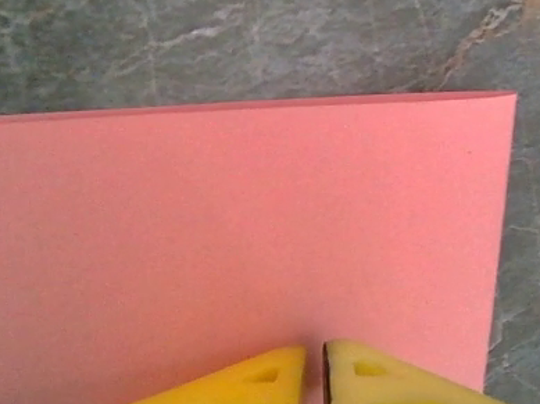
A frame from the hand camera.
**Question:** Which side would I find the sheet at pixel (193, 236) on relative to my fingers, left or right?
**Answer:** left

